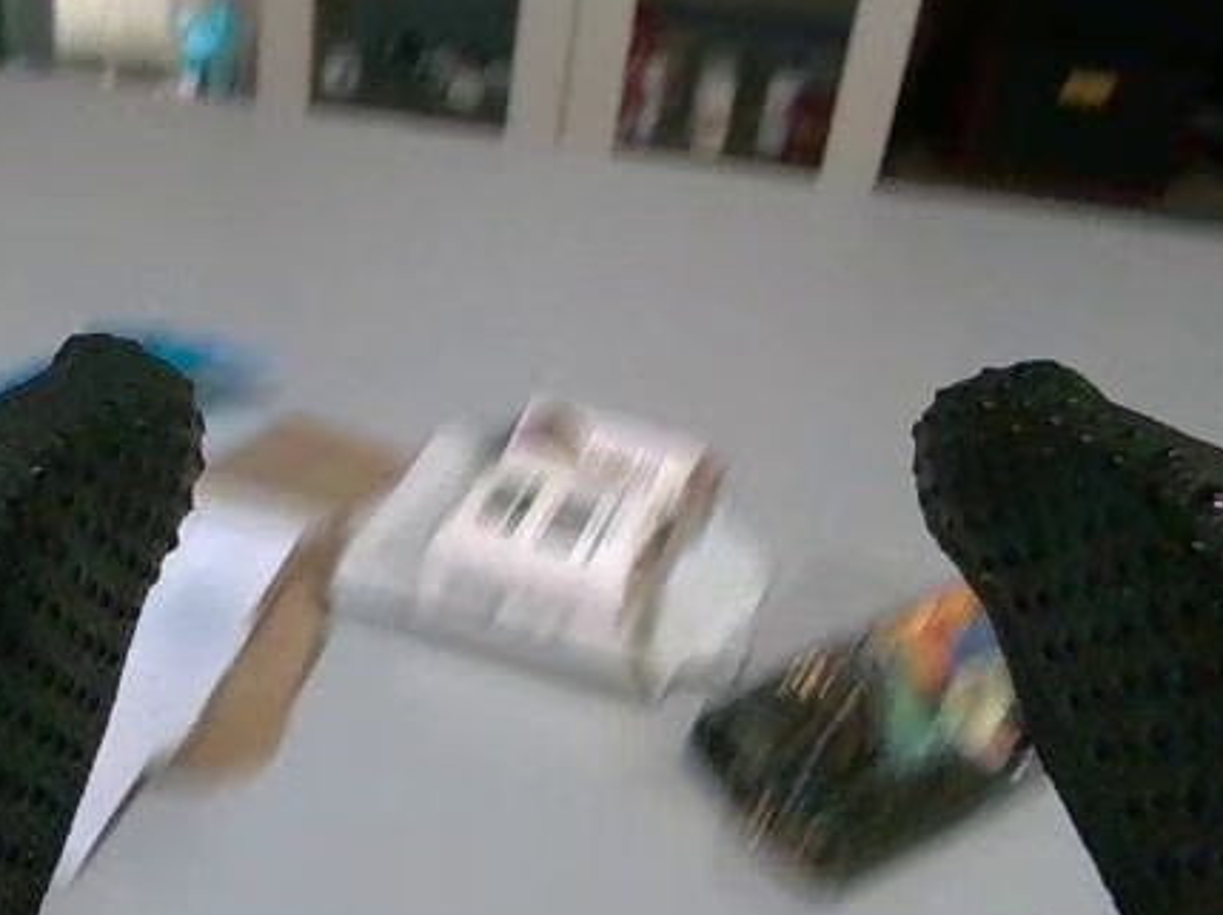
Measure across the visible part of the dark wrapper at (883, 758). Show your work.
Real size ≈ 5.0 cm
Endpoints: (818, 641), (926, 836)
Size in pixels = √((926 − 818)² + (836 − 641)²) = 223 px
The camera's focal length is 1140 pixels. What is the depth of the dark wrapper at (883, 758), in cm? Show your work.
Depth = focal length × real size ÷ size in pixels = 1140 × 5.0 ÷ 223 = 25.6 cm
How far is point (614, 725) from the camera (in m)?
0.287
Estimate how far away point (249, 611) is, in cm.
30.1
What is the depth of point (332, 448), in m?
0.396
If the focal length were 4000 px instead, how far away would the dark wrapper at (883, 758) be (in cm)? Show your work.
Depth = focal length × real size ÷ size in pixels = 4000 × 5.0 ÷ 223 = 89.7 cm
